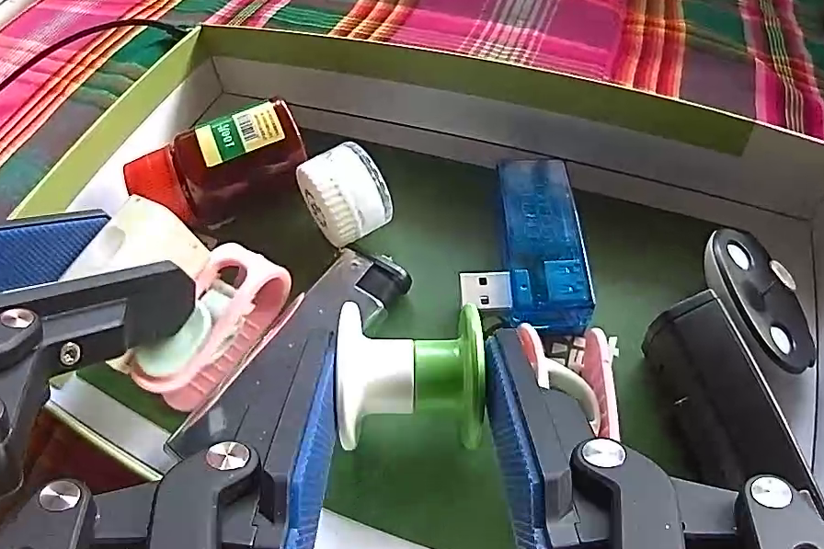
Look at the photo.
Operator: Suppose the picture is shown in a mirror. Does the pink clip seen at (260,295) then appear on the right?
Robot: yes
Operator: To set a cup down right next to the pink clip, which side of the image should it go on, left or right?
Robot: left
